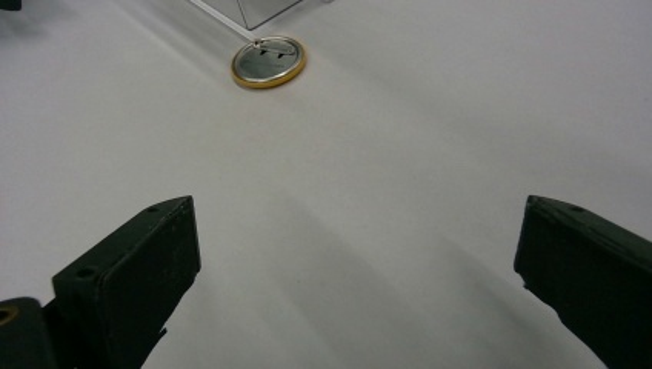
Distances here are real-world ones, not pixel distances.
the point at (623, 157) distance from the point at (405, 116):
8.9 cm
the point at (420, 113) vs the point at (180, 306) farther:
the point at (420, 113)
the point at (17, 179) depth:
17.2 cm
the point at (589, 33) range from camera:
17.6 cm
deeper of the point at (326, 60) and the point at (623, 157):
the point at (326, 60)
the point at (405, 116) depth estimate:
16.1 cm
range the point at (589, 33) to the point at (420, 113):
10.7 cm
